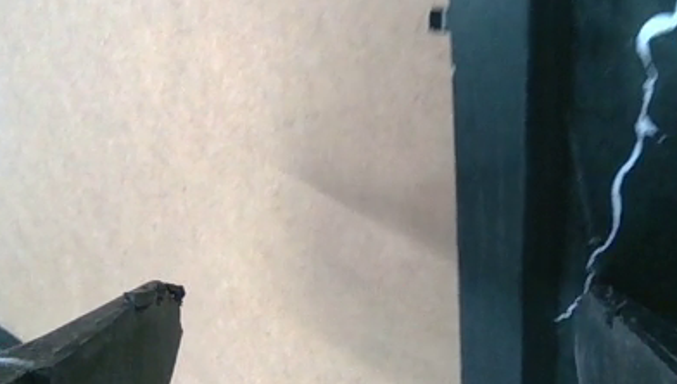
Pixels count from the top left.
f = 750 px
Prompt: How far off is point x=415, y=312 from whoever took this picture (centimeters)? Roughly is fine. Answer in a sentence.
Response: Measured from the camera, point x=415, y=312 is 17 centimeters away.

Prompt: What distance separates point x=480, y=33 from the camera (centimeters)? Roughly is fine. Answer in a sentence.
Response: Along the camera's viewing axis, point x=480, y=33 is 13 centimeters out.

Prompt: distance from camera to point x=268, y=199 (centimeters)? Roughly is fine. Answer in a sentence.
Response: The distance from the camera to point x=268, y=199 is 19 centimeters.

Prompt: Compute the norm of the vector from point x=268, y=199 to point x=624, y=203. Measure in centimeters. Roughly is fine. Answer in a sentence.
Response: The direct distance between point x=268, y=199 and point x=624, y=203 works out to 9 centimeters.

